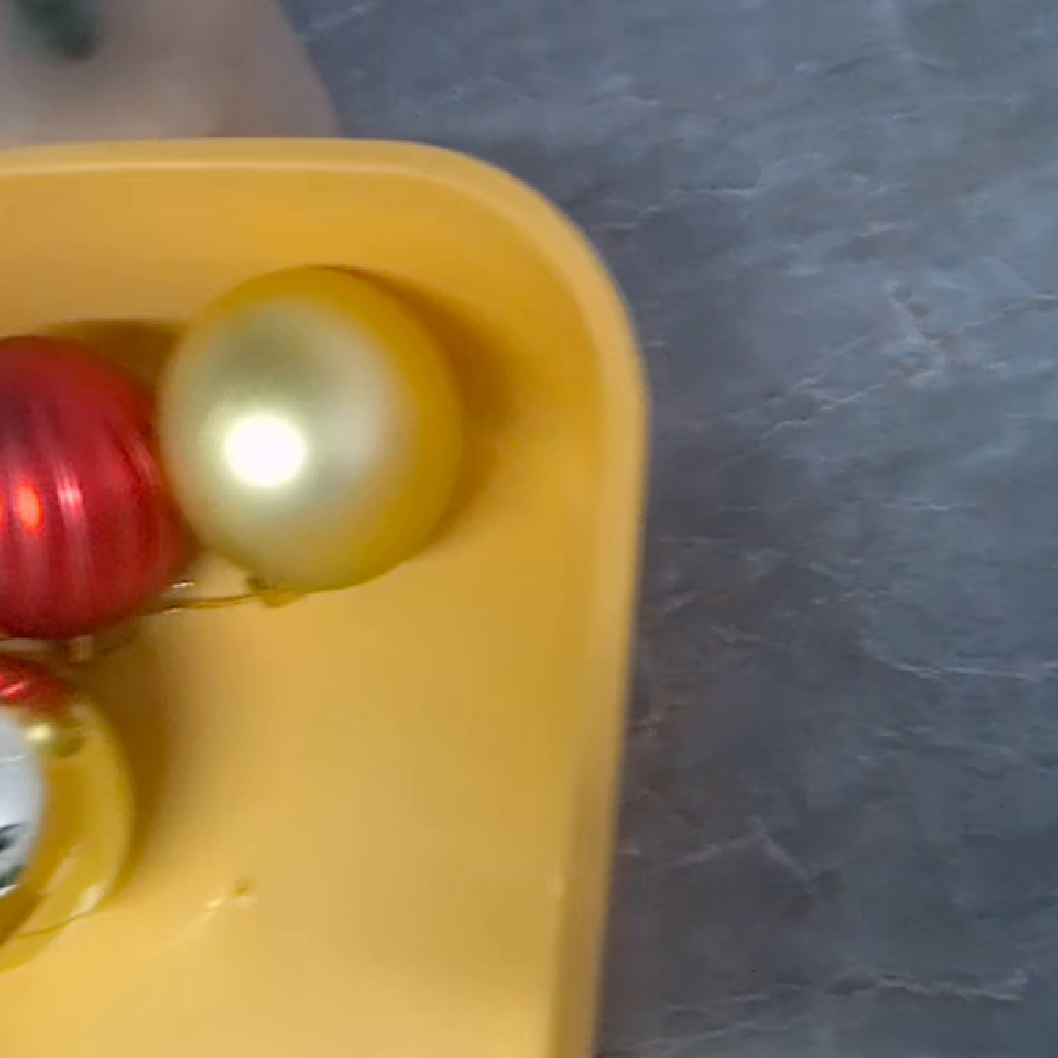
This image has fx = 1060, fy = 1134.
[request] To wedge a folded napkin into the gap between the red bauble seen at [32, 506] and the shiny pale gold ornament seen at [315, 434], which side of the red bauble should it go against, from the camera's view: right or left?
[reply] right
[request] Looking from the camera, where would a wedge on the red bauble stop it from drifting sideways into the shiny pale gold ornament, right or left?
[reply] right
